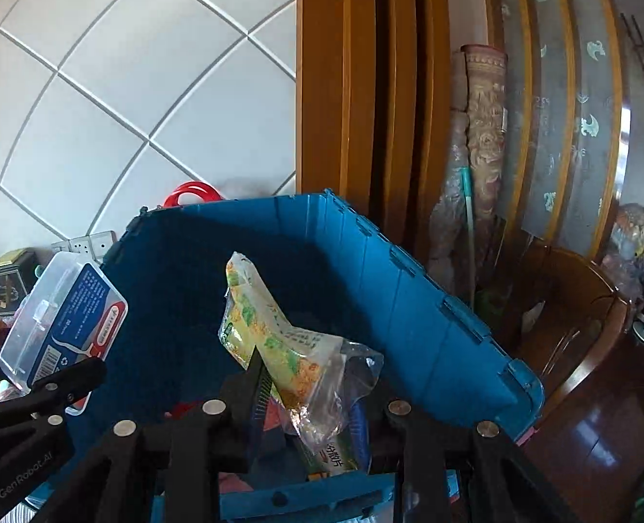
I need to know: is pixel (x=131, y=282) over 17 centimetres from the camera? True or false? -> true
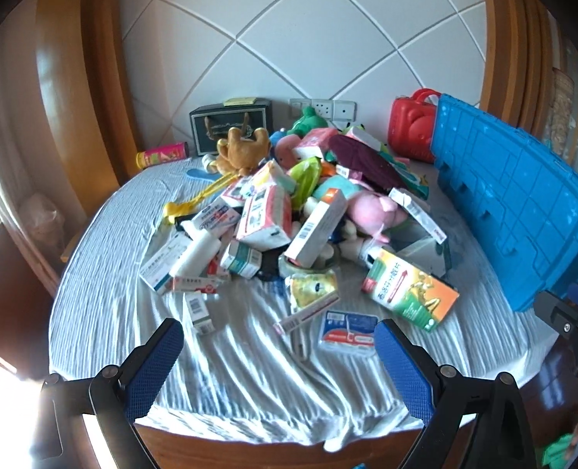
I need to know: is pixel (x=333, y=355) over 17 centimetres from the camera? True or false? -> true
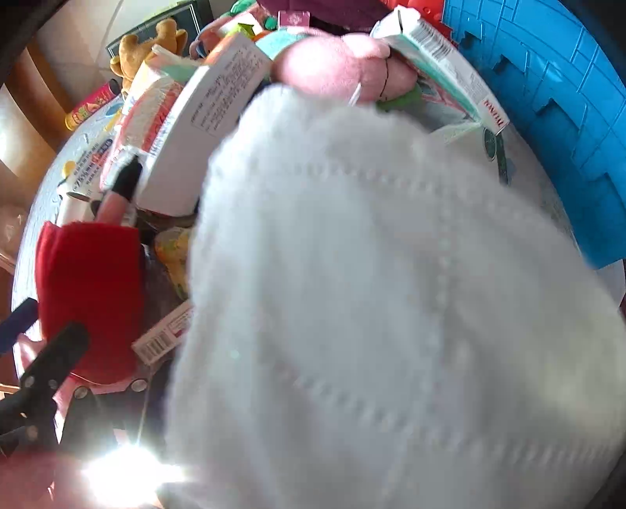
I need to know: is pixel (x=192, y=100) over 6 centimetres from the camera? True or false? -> true
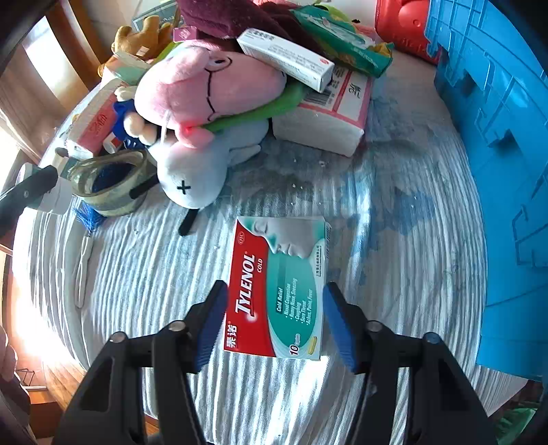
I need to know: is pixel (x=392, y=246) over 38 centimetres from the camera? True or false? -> false
